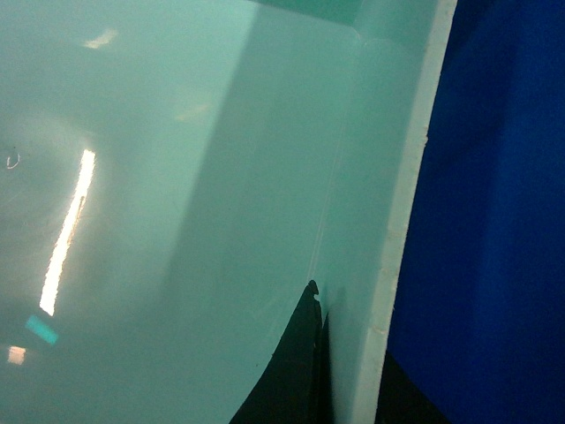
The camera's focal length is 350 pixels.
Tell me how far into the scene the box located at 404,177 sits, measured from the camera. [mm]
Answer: 65 millimetres.
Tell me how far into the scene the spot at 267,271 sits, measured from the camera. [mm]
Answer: 152 millimetres.
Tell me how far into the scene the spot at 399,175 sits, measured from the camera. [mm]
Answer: 66 millimetres.
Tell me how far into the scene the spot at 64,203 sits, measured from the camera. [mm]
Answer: 155 millimetres.
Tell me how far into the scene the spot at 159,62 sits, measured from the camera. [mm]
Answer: 167 millimetres.
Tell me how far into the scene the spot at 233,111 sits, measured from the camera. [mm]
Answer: 165 millimetres.
